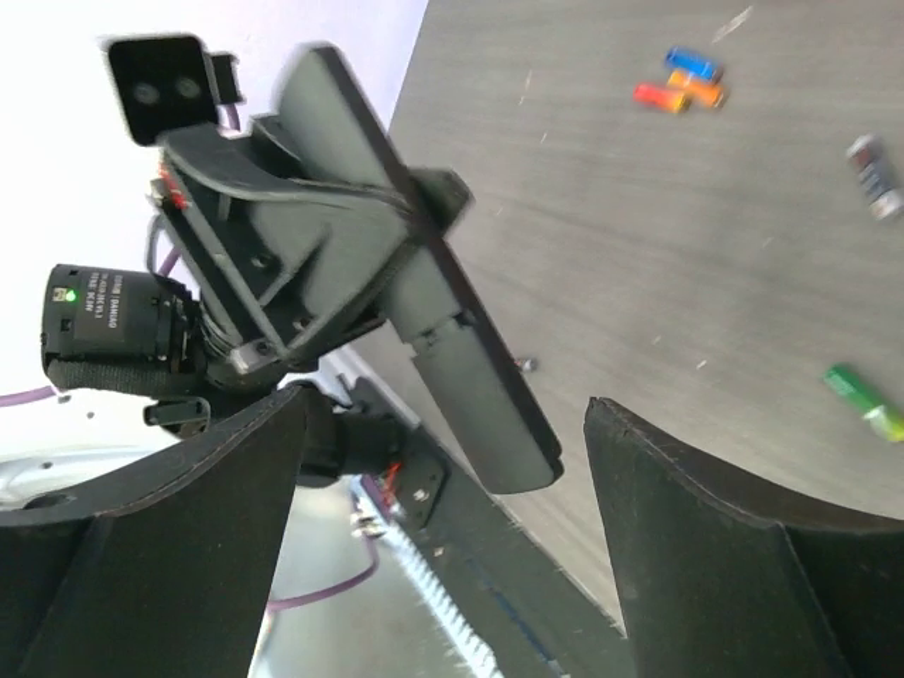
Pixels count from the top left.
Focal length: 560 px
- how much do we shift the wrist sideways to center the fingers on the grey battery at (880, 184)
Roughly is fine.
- Right: 205 mm.
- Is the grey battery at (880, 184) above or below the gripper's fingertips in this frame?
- Above.
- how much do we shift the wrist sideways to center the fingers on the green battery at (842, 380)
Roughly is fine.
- Right: 187 mm.
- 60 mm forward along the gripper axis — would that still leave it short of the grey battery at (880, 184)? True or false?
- True.
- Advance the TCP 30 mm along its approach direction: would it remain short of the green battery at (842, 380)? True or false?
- True.
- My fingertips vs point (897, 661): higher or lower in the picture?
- Higher.
